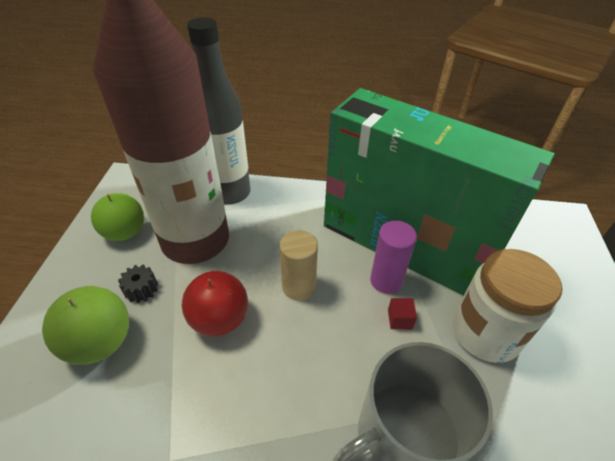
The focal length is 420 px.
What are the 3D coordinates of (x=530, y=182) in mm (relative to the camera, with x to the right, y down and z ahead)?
(190, -41, 357)

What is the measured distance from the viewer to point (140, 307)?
1.531 feet

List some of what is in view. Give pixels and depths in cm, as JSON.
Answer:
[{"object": "bottle", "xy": [221, 111], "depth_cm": 47.8}, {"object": "cylinder", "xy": [298, 264], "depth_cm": 42.6}, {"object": "box", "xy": [427, 184], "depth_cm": 41.3}]

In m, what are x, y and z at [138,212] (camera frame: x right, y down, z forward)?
(-0.209, -0.022, 0.516)

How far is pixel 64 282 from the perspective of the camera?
1.603ft

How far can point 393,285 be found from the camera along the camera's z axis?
0.47 m

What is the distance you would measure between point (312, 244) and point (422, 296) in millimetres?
150

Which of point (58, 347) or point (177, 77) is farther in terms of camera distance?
point (58, 347)

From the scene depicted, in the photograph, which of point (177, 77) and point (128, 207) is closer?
point (177, 77)

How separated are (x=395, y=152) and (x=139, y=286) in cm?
30.8

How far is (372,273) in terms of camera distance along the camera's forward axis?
0.48 metres

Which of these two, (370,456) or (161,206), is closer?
(370,456)

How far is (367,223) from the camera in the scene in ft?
1.64

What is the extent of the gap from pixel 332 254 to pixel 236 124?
0.20 m

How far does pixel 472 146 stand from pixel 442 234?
99 mm

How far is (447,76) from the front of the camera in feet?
4.50

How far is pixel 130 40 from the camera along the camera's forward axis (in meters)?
0.33

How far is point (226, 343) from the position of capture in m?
0.44
